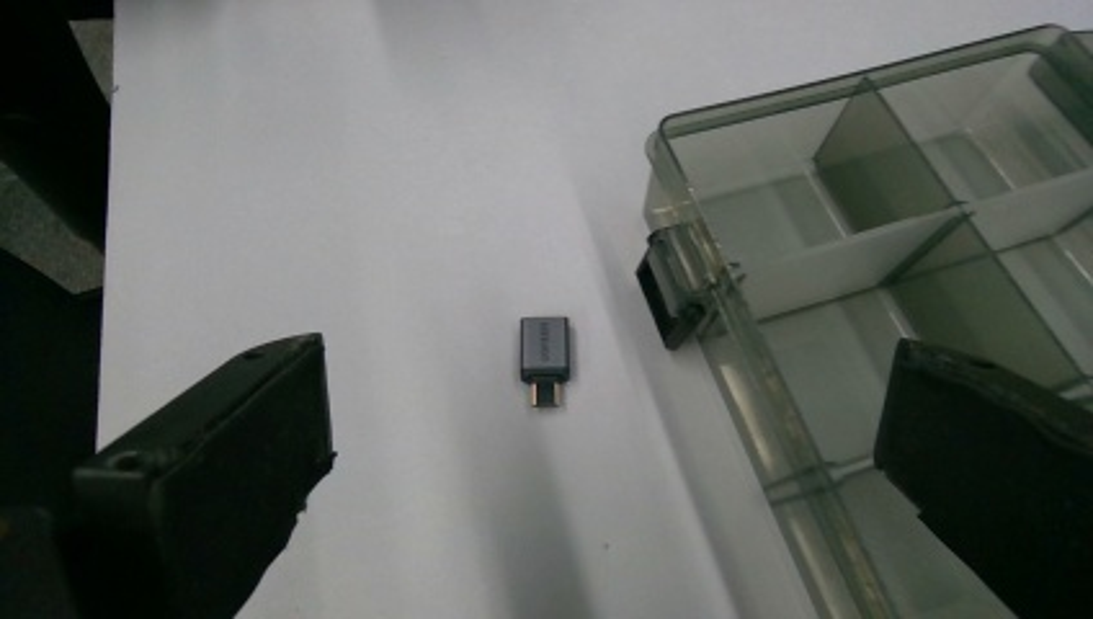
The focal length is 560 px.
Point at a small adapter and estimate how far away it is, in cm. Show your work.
Pixel: (545, 331)
Endpoints: (545, 318), (545, 406)
Span in the image = 406 - 318 = 88 px
True span ≈ 2.6 cm
Depth = focal length × true span / span in the image = 560 × 2.6 / 88 = 16.5 cm
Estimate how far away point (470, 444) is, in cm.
15.9
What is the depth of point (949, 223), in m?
0.141
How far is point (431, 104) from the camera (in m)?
0.214
